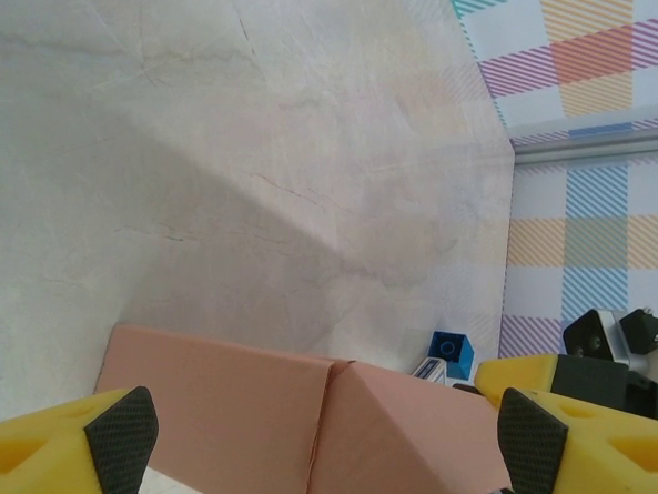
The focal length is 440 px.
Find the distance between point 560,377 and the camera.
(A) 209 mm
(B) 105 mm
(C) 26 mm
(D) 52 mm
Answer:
(A)
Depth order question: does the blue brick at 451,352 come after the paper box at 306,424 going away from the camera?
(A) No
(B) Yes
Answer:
(B)
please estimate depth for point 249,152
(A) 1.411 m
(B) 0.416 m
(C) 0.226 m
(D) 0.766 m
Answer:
(C)
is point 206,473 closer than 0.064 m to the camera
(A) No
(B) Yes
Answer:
(A)
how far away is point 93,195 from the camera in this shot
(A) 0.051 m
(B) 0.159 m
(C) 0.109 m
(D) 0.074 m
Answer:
(B)
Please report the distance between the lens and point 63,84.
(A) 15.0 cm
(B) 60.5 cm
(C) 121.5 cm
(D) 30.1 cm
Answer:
(A)
